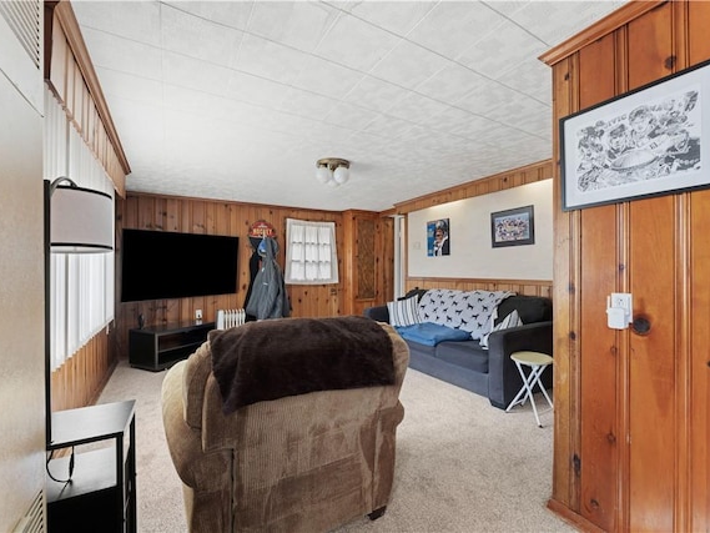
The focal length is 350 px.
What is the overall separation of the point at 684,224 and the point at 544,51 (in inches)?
42.3

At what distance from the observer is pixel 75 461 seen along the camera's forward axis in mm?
1320

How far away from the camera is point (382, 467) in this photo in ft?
5.32

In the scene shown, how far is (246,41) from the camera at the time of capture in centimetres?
166

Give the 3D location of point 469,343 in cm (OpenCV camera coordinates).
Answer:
(119, 80, 357)

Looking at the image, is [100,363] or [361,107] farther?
[100,363]

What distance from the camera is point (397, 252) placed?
22.1 ft

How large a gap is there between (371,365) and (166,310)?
4594 millimetres

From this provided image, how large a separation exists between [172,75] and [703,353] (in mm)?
2715

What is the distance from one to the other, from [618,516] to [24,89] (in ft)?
7.92

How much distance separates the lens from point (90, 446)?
2305 millimetres

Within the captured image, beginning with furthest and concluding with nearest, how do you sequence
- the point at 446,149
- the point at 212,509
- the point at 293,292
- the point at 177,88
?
the point at 293,292 > the point at 446,149 > the point at 177,88 > the point at 212,509

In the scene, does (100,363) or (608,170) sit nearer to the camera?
(608,170)

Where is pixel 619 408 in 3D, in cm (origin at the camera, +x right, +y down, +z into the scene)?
(110, 59, 142)

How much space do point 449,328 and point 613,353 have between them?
2601mm

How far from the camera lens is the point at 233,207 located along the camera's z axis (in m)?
5.59

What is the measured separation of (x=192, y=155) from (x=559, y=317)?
3269 millimetres

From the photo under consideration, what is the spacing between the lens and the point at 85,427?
124 centimetres

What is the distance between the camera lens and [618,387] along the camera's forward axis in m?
1.43

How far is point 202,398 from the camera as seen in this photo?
121 cm

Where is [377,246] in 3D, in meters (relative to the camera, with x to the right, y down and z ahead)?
(0.43, -0.38, 6.59)

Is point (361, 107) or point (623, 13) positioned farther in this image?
point (361, 107)

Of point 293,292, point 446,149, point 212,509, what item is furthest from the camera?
point 293,292
